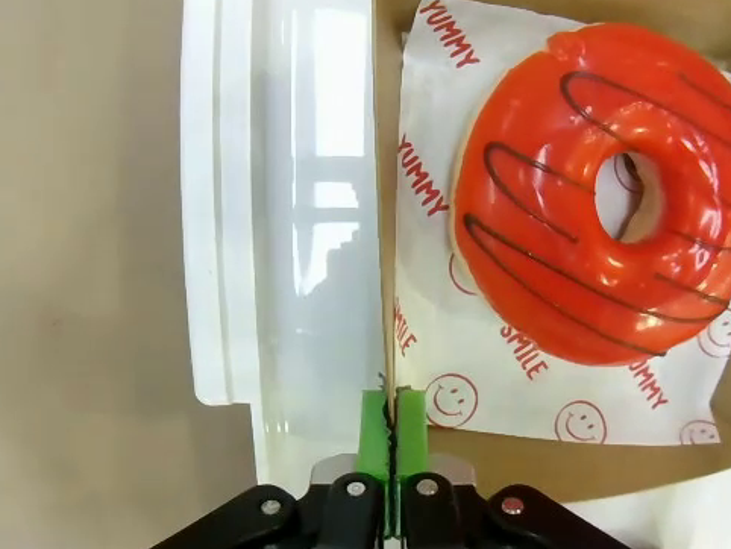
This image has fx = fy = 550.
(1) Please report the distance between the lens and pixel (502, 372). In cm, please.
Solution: 16
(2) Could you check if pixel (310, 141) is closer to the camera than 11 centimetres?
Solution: no
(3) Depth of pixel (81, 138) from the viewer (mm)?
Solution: 163
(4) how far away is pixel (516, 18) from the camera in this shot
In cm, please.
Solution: 13
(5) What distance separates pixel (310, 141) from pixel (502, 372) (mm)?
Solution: 86
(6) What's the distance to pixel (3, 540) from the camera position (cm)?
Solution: 20
